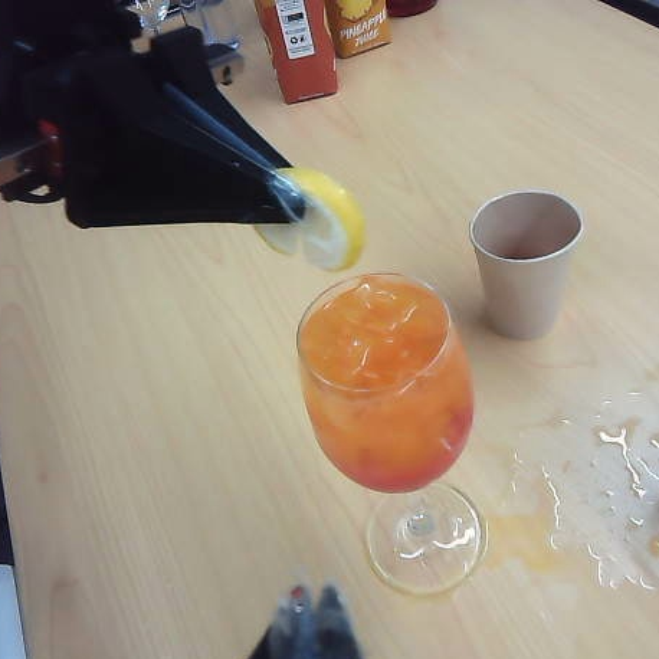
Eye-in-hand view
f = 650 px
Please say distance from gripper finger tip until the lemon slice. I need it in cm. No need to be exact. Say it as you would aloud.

seventeen centimetres

